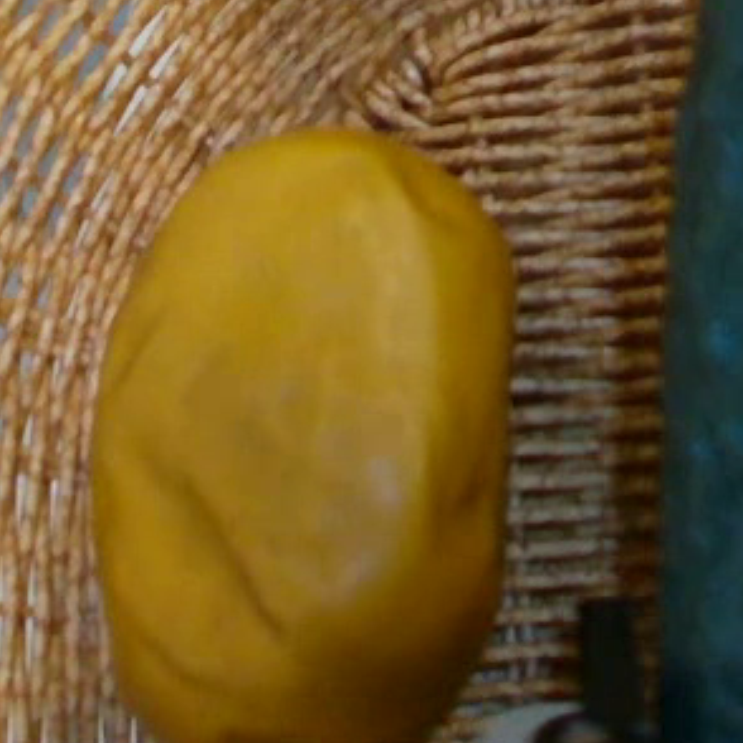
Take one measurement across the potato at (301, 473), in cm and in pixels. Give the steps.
True size: about 5.2 cm
Edges: (93, 463), (507, 483)
Size in the image = sqrt((507 - 93)^2 + (483 - 463)^2) = 414 px
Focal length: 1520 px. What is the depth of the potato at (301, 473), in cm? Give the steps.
Depth = focal length * true size / size in the image = 1520 * 5.2 / 414 = 19.1 cm
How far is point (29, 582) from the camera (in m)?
0.236
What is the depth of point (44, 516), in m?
0.239
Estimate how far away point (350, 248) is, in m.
0.191
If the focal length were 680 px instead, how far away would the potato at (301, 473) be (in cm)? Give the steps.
Depth = focal length * true size / size in the image = 680 * 5.2 / 414 = 8.5 cm
